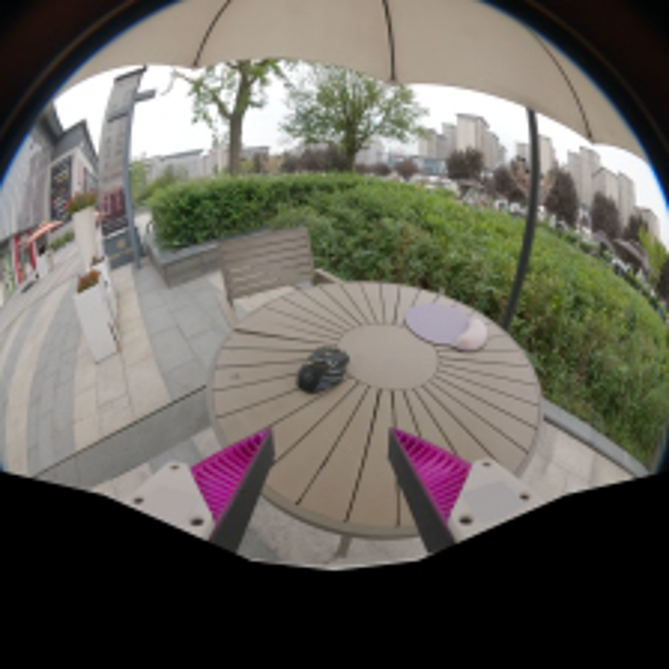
[request] Estimate how far from the lens the spot at x=276, y=530 is.
[reply] 89.1 cm
[request] Who's farther from the camera here, the spot at x=356, y=428 or the spot at x=395, y=545?
[reply] The spot at x=395, y=545
[request] Does the spot at x=216, y=168 sit beyond the 600 cm mark from the camera?
[reply] Nope
